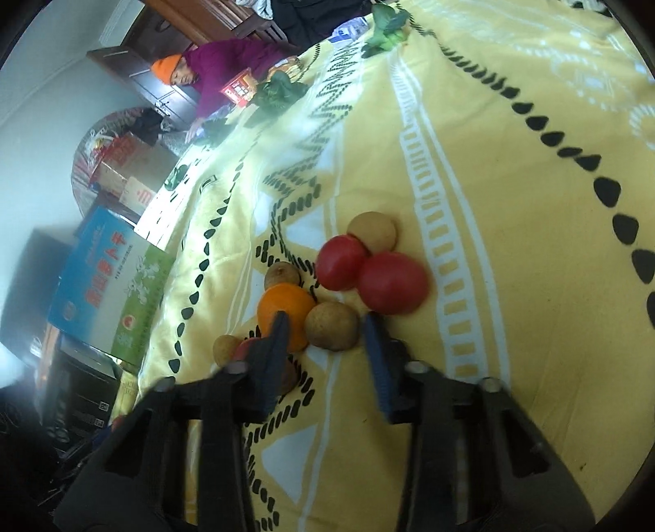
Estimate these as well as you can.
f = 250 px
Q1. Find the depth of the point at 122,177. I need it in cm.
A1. ~120.3 centimetres.

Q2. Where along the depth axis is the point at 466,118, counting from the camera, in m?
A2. ~0.127 metres.

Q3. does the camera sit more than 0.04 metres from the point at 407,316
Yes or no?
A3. Yes.

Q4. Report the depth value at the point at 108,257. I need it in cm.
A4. ~23.6 centimetres.

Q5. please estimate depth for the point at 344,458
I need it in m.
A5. ~0.082 metres.

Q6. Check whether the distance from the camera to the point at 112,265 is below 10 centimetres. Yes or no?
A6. No.

